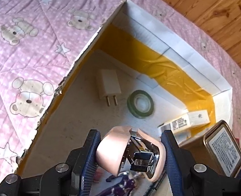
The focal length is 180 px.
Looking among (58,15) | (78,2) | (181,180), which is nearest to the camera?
(181,180)

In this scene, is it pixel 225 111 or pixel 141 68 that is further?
pixel 141 68

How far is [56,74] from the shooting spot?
249mm

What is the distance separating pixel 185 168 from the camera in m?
0.08

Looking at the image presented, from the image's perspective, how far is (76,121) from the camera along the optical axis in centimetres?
23.8

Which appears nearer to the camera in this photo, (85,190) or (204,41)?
(85,190)

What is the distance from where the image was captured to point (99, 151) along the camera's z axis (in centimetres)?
10.2

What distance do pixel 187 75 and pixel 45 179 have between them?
9.93 inches

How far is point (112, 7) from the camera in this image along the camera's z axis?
1.189 ft

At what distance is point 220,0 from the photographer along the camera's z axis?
1.399 feet

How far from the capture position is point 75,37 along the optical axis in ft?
0.94

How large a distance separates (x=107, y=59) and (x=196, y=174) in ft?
0.82

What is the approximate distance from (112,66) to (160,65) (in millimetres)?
80

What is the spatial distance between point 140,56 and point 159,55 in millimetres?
30

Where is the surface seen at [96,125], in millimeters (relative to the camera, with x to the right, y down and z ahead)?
(-34, 40, 250)

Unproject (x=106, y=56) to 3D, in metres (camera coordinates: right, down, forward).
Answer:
(-0.025, -0.070, 0.291)

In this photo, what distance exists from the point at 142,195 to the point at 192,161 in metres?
0.19

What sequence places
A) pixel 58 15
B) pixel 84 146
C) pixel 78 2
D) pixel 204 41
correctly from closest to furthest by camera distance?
pixel 84 146, pixel 58 15, pixel 78 2, pixel 204 41

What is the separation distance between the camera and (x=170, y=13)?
18.73 inches

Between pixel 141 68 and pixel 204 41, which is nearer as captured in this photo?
pixel 141 68

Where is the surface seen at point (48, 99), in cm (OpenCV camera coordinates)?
(-10.0, 0.3, 23.1)

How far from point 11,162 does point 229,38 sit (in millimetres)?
702

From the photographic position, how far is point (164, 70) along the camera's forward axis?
0.907 ft
